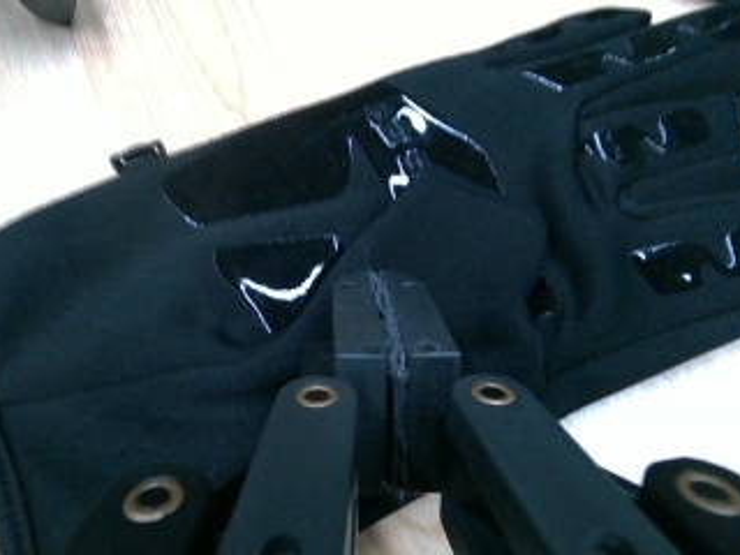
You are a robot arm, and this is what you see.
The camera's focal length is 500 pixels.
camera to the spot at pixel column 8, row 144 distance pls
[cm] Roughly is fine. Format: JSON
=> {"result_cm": 14}
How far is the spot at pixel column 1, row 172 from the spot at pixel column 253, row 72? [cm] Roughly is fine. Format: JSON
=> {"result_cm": 8}
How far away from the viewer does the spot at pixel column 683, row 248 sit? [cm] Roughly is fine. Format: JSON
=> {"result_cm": 11}
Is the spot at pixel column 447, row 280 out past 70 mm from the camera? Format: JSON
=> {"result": true}
